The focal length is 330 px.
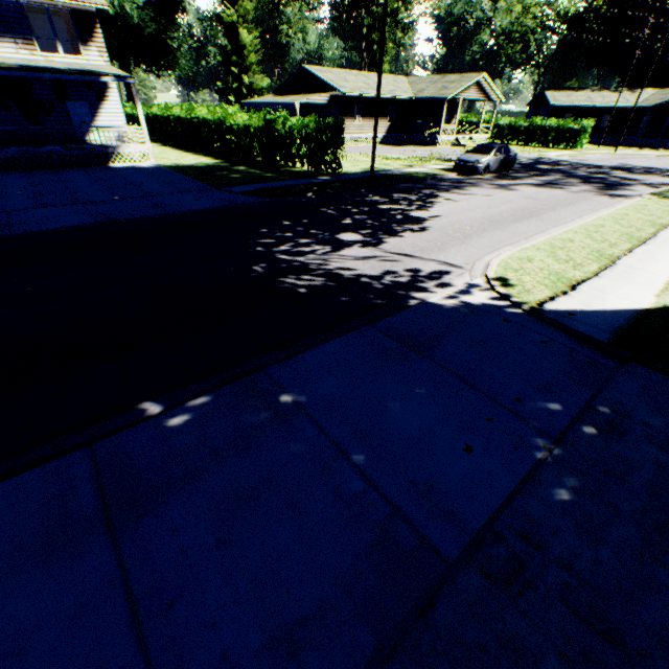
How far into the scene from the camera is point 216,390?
14.6ft

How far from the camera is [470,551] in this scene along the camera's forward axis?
2.93m

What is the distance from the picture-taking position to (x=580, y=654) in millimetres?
2395

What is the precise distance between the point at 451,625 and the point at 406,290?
5.65 metres

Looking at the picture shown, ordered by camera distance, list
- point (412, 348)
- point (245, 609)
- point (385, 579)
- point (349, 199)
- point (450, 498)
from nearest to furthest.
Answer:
point (245, 609)
point (385, 579)
point (450, 498)
point (412, 348)
point (349, 199)

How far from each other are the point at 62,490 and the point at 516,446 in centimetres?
481

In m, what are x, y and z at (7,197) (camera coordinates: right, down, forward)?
(-12.89, -5.42, 13.20)

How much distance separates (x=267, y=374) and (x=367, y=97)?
126 feet

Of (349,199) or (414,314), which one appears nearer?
(414,314)

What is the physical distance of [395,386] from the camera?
4566 mm

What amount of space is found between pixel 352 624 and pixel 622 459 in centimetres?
345

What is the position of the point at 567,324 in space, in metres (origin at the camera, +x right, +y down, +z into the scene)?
(4.17, -0.18, 5.99)

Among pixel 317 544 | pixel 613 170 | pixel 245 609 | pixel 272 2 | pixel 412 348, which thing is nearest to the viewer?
pixel 245 609

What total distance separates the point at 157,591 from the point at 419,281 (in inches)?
265

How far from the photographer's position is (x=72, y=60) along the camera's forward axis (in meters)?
20.8

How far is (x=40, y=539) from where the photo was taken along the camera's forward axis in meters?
2.88

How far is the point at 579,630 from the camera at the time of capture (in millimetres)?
2506

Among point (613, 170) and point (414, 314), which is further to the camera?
point (613, 170)

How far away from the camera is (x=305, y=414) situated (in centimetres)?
410

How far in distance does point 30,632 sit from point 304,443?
245cm

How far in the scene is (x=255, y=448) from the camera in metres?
3.66

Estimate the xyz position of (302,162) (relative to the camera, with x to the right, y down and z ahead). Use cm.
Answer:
(-188, -1013, 1970)

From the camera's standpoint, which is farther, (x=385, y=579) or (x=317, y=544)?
(x=317, y=544)
